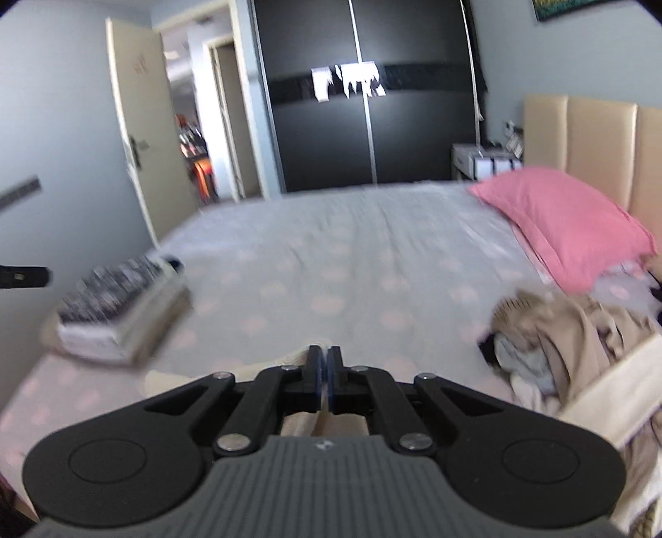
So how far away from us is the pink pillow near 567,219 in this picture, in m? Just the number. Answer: 0.73
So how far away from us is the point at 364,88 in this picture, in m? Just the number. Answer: 2.14
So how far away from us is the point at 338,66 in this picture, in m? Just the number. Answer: 2.05
